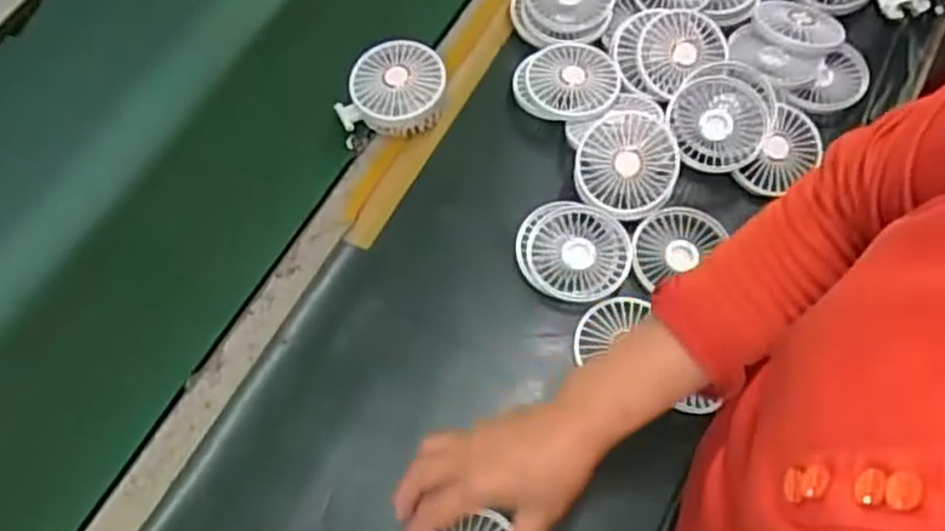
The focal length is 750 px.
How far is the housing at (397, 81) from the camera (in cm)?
69.5
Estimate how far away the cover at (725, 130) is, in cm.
66.2
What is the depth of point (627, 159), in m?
0.644
